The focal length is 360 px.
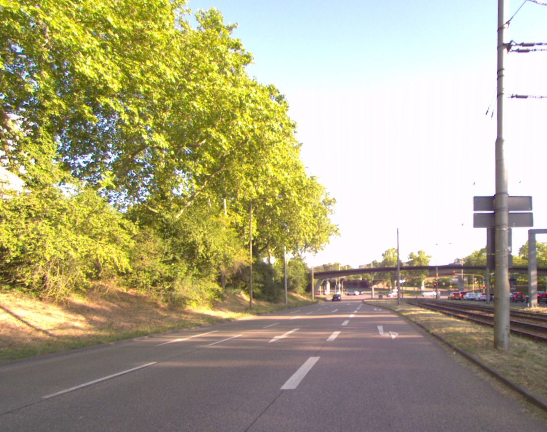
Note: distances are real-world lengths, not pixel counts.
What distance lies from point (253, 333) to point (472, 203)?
11.6 metres

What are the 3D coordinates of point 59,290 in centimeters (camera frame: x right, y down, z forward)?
(-922, 356, 1889)

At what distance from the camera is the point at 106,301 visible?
71.8 feet

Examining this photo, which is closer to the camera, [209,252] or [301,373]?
[301,373]

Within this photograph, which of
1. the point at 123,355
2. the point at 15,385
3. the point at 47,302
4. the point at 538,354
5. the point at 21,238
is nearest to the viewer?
the point at 538,354

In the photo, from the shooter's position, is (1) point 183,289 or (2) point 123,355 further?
(1) point 183,289

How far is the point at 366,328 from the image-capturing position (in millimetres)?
15220

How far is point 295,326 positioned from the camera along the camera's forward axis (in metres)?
18.8

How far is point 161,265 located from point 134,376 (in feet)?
56.9

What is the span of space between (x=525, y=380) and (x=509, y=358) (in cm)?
210

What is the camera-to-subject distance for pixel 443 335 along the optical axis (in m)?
10.5

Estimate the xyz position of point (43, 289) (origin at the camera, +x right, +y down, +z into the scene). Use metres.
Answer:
(-9.82, 3.49, 18.92)

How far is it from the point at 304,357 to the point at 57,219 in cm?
1491

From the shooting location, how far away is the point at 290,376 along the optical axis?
7.08 meters

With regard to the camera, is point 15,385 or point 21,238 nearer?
point 15,385

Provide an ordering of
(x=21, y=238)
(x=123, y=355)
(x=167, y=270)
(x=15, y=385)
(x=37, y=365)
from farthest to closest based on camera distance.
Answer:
1. (x=167, y=270)
2. (x=21, y=238)
3. (x=123, y=355)
4. (x=37, y=365)
5. (x=15, y=385)

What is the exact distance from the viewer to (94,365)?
406 inches

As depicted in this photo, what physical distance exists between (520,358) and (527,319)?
12982 mm

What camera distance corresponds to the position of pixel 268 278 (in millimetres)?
44546

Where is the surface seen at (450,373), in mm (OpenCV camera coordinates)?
(3382, 2973, 6110)

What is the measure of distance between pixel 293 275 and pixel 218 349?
5213cm

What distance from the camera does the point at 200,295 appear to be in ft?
95.2

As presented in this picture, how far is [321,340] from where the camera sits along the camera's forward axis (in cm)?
1245
